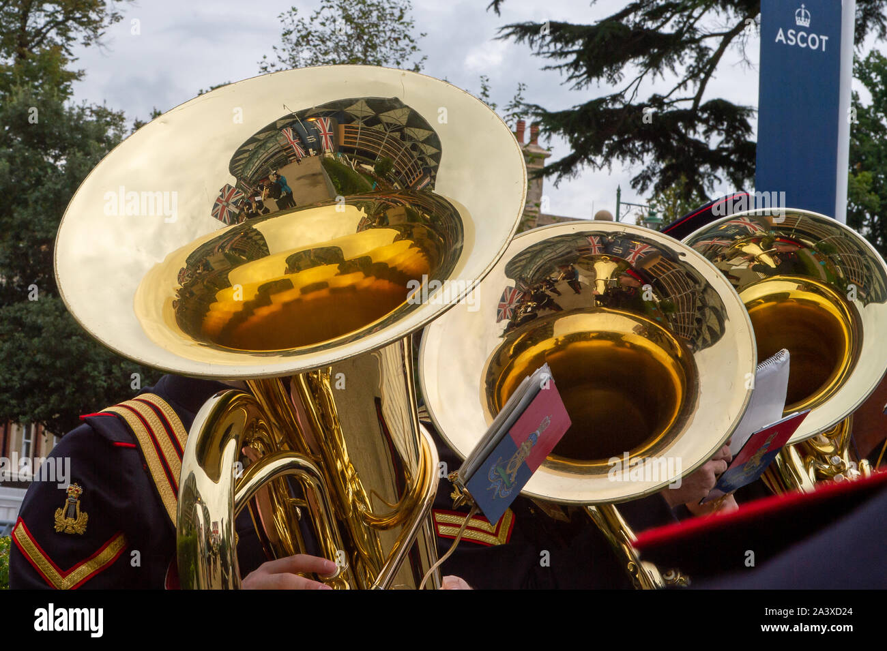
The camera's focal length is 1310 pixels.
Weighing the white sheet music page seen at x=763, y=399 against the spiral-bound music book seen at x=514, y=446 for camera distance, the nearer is the spiral-bound music book.
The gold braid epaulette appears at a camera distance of 1.8 m.
